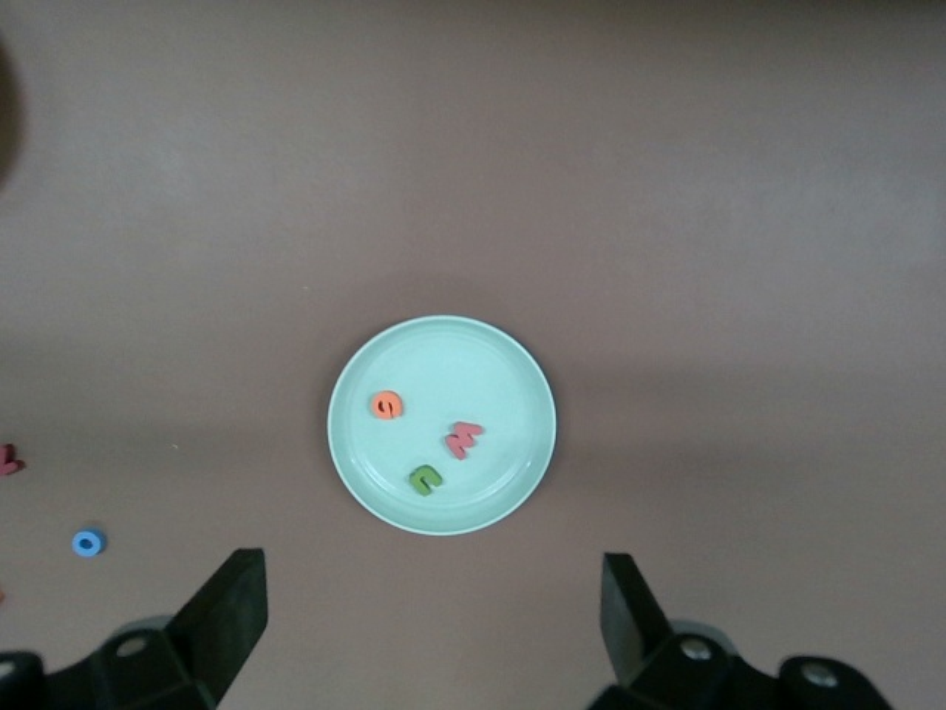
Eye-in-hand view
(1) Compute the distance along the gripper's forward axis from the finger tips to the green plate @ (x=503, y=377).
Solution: 35.0 centimetres
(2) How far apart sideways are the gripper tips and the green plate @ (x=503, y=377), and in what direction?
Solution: right by 3.8 centimetres
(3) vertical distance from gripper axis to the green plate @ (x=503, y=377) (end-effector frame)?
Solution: up by 0.1 centimetres
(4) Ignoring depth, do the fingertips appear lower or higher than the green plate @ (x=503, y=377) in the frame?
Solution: lower
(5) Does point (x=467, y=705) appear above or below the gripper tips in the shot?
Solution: below
